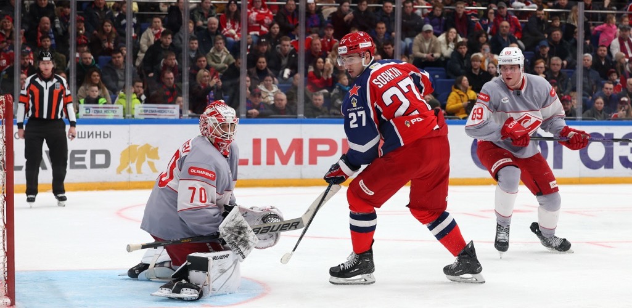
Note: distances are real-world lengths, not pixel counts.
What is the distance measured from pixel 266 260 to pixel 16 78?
7992 millimetres

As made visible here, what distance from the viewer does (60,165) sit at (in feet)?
47.8

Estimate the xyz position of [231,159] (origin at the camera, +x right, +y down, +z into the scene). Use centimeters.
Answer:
(-40, 3, 792)

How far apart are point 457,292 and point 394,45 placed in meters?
11.4

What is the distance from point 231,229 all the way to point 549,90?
3458 millimetres

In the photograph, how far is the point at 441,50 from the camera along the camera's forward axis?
19.4 metres

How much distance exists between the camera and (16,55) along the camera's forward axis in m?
16.5

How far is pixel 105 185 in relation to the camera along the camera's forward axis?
16.8 m

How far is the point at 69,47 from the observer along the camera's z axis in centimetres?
1686

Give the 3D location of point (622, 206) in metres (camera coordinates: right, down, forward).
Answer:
(2.75, 0.47, 14.89)

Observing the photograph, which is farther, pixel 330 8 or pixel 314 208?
pixel 330 8

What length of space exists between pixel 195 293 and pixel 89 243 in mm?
3508

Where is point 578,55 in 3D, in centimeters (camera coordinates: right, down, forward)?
(300, -113, 1898)

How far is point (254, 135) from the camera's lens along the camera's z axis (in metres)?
17.6

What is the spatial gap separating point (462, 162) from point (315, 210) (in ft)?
35.3

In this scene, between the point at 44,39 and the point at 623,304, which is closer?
the point at 623,304

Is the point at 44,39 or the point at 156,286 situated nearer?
the point at 156,286

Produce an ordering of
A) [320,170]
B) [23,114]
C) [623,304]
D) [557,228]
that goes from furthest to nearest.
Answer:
[320,170]
[23,114]
[557,228]
[623,304]

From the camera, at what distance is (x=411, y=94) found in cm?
757

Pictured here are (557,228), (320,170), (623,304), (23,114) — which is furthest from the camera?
(320,170)

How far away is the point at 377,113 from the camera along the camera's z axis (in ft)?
24.8

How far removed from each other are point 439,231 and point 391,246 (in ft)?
7.68

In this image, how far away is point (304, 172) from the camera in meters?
17.9
